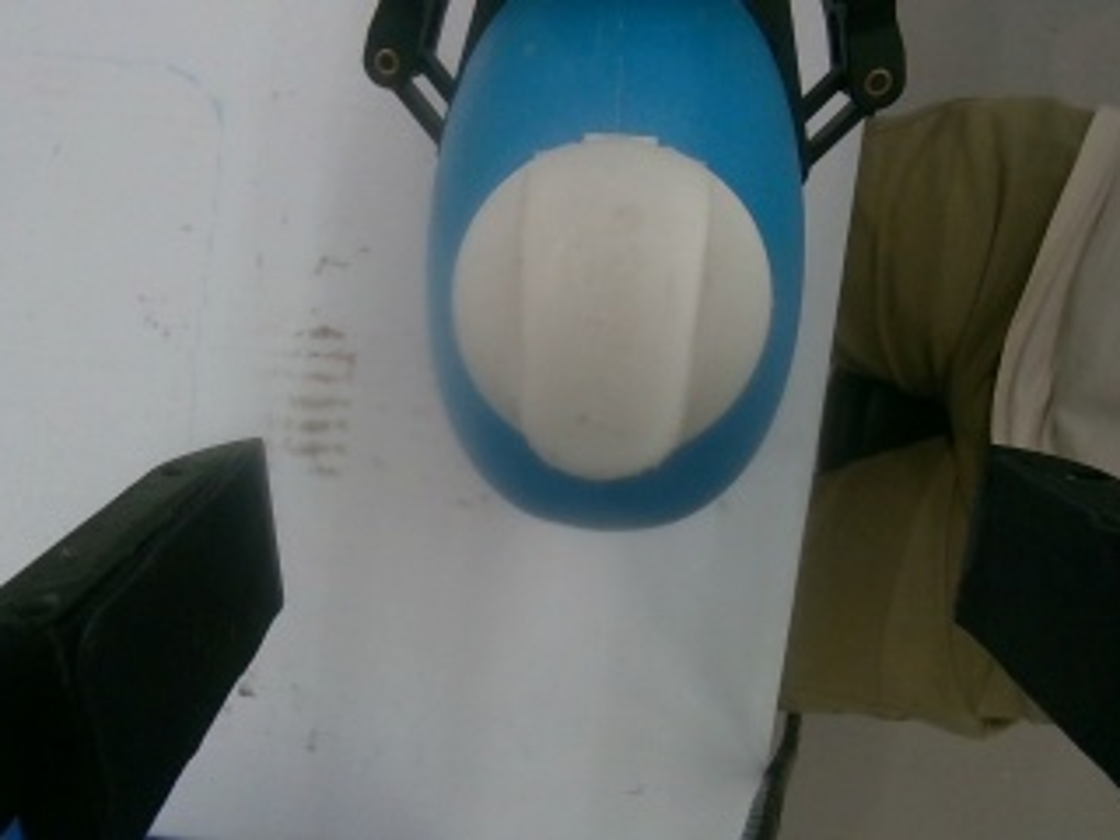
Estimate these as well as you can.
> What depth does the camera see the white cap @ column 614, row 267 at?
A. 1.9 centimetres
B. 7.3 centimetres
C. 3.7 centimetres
B
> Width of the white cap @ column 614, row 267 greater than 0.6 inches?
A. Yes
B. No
A
